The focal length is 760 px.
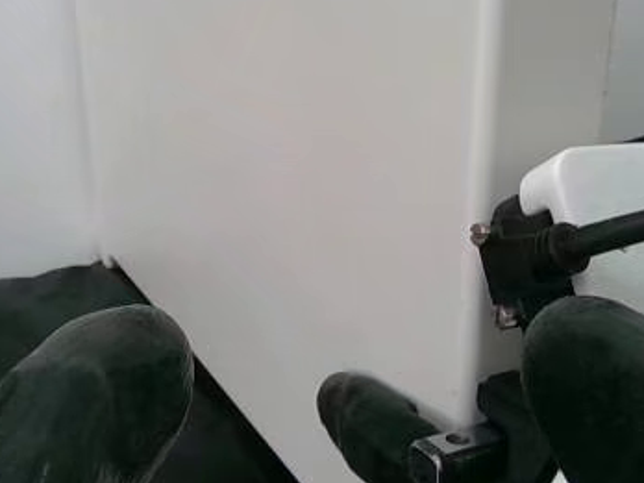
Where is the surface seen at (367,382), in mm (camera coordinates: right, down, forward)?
(14, 44, 234)

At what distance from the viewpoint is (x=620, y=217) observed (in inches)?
5.74

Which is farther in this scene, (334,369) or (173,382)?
(334,369)

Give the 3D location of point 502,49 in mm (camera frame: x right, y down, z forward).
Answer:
(40, -42, 171)

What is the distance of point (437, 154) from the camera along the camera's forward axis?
0.189 meters

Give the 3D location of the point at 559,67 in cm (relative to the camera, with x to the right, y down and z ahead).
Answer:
(5.4, -3.9, 17.7)

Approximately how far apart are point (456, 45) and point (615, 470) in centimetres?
12.2

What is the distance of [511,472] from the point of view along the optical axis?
17.3cm

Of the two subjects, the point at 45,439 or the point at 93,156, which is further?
the point at 93,156

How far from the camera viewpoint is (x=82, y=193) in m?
0.654

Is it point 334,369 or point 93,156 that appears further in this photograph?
point 93,156

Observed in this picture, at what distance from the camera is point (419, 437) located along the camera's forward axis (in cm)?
19.6

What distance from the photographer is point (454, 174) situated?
0.604 ft

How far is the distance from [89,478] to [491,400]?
13.6 cm

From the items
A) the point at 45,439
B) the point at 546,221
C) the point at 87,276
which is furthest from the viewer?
the point at 87,276

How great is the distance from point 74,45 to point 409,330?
1.649 feet

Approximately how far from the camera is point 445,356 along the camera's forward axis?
19.5 centimetres

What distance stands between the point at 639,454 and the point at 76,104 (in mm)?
622

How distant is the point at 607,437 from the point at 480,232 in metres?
0.100

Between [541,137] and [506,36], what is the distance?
25 mm

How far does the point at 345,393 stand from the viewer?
23.8cm

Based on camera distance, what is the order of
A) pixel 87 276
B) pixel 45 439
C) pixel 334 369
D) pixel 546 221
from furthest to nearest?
pixel 87 276, pixel 334 369, pixel 546 221, pixel 45 439

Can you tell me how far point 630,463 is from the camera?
7.5 centimetres
